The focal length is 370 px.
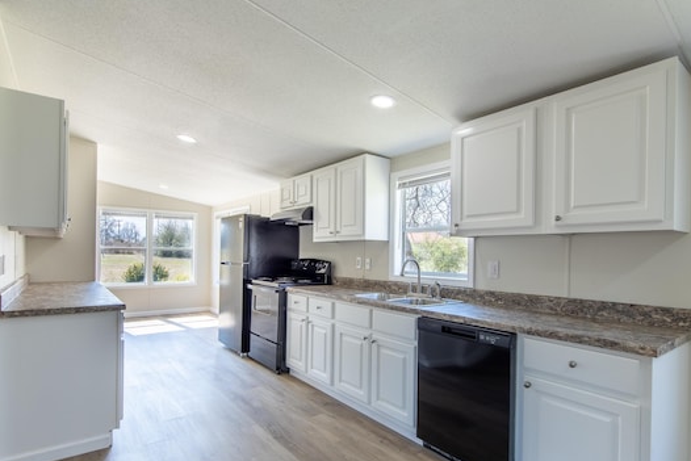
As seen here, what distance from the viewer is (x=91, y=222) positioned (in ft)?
13.7

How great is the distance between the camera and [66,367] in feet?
6.90

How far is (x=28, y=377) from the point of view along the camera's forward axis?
6.54 ft

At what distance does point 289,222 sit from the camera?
441 cm

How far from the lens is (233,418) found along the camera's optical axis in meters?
2.63

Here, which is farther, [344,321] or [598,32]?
[344,321]

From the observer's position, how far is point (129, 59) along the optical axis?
92.4 inches

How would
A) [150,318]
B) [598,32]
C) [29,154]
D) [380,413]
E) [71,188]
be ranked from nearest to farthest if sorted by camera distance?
[598,32] → [29,154] → [380,413] → [71,188] → [150,318]

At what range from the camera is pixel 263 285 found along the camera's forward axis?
156 inches

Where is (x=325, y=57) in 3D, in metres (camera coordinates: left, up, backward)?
(0.12, 0.97, -2.11)

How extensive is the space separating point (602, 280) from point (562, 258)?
9.5 inches

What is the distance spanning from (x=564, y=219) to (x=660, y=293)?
0.59 metres

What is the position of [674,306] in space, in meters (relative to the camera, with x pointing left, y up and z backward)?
(-1.65, -0.39, -1.87)

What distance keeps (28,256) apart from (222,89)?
10.1 ft

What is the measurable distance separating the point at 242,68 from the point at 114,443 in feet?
8.24

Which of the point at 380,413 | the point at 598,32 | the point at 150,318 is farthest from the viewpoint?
the point at 150,318

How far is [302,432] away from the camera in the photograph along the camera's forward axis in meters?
2.45

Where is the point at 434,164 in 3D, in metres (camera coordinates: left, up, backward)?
(-0.74, 0.55, -3.15)

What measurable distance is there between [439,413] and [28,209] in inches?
105

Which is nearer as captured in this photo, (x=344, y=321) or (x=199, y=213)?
(x=344, y=321)

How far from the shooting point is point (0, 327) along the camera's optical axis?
1.94 m

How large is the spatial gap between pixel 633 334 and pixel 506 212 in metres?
0.89

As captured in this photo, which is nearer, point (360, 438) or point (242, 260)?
point (360, 438)
